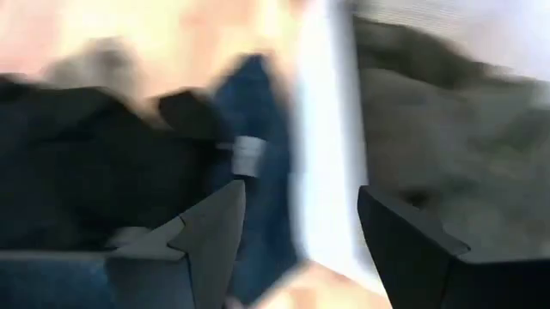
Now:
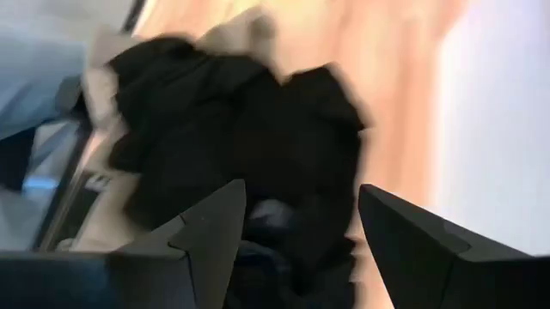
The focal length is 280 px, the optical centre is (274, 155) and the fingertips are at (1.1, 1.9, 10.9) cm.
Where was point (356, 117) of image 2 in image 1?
[214, 131]
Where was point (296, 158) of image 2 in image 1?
[156, 182]
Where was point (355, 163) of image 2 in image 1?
[209, 179]
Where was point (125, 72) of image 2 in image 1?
out of view
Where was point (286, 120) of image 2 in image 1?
[144, 147]
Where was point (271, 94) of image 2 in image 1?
[125, 124]
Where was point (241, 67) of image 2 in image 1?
[84, 98]
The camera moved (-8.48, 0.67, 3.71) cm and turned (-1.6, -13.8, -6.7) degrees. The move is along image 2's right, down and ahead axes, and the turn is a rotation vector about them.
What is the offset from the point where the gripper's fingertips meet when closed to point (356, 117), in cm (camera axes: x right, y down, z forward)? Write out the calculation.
In image 1: (214, 131)
Lens distortion: small
Without the rotation = (214, 131) rotated by (1.6, 13.8, 6.7) degrees = (286, 121)
Shift in x = 286 - 356 = -70 px
Pixels from centre = 286 - 274 = 12 px
Depth = (focal length * move right - pixels from centre * move ahead) / shift = (280 * (-8.48) - 12 * 3.71) / (-70) = (-2374.4 - 44.52) / (-70) = -2418.92 / (-70) = 34.6 cm
Right of the camera = (x - centre x) * depth / focal length = (356 - 274) * 34.6 / 280 = 10.1 cm
Down from the camera = (y - centre y) * depth / focal length = (117 - 155) * 34.6 / 280 = -4.7 cm
From the fingertips = (right, down, depth) - fingertips = (10.1, -4.7, 34.6) - (1.1, 1.9, 10.9) = (9.0, -6.6, 23.7) cm
Between the fingers? no
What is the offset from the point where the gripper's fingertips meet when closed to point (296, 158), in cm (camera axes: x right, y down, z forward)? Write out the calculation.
In image 1: (156, 182)
Lens distortion: small
Without the rotation = (156, 182) rotated by (1.6, 13.8, 6.7) degrees = (228, 163)
Shift in x = 228 - 296 = -68 px
Pixels from centre = 228 - 274 = -46 px
Depth = (focal length * move right - pixels from centre * move ahead) / shift = (280 * (-8.48) - (-46) * 3.71) / (-68) = (-2374.4 - (-170.66)) / (-68) = -2203.74 / (-68) = 32.4 cm
Right of the camera = (x - centre x) * depth / focal length = (296 - 274) * 32.4 / 280 = 2.5 cm
Down from the camera = (y - centre y) * depth / focal length = (158 - 155) * 32.4 / 280 = 0.3 cm
From the fingertips = (right, down, depth) - fingertips = (2.5, 0.3, 32.4) - (1.1, 1.9, 10.9) = (1.4, -1.6, 21.5) cm
Between the fingers? no
